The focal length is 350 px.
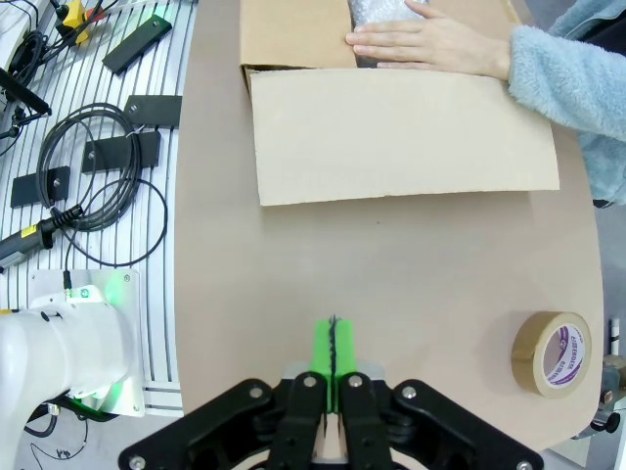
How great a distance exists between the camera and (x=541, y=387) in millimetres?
329

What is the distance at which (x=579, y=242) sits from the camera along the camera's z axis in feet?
1.337

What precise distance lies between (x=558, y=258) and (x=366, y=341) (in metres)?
0.296

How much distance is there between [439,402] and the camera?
0.092 meters

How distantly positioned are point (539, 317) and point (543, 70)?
29.3 centimetres

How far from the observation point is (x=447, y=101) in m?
0.308

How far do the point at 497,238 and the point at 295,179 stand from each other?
0.273 m

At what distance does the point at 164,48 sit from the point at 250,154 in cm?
39.7

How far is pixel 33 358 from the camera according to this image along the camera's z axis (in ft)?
0.858

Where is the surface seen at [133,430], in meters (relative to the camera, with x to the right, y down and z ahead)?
(-0.644, 0.664, 1.009)

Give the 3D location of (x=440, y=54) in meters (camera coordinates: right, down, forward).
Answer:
(0.135, -0.201, 0.315)

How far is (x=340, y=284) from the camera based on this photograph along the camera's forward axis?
380 millimetres

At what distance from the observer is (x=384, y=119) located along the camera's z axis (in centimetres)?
30.2

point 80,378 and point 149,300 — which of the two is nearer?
point 80,378

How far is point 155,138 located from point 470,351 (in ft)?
1.862

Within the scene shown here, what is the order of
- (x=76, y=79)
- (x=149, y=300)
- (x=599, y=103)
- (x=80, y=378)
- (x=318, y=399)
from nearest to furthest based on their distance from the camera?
(x=318, y=399)
(x=599, y=103)
(x=80, y=378)
(x=149, y=300)
(x=76, y=79)

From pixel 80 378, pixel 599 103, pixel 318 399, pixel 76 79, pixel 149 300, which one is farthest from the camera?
pixel 76 79

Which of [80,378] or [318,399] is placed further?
[80,378]

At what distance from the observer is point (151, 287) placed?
507 millimetres

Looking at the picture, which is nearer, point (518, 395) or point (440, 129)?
point (440, 129)

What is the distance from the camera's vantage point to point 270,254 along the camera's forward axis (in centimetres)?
38.0

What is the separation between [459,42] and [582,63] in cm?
13.9

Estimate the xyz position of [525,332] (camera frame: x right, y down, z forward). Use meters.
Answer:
(0.265, 0.110, 0.371)
